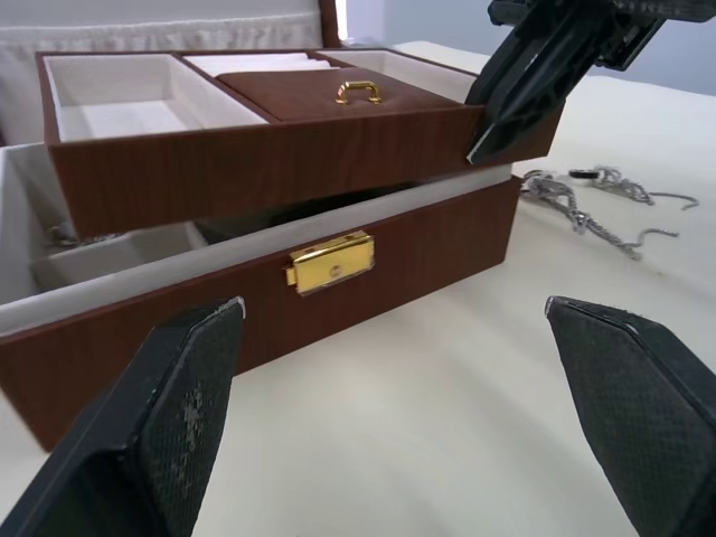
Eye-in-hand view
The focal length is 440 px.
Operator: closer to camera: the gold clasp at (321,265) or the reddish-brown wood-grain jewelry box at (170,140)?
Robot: reddish-brown wood-grain jewelry box
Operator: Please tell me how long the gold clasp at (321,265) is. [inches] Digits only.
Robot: 1.4
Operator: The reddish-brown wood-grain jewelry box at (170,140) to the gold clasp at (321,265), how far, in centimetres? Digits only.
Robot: 6.7
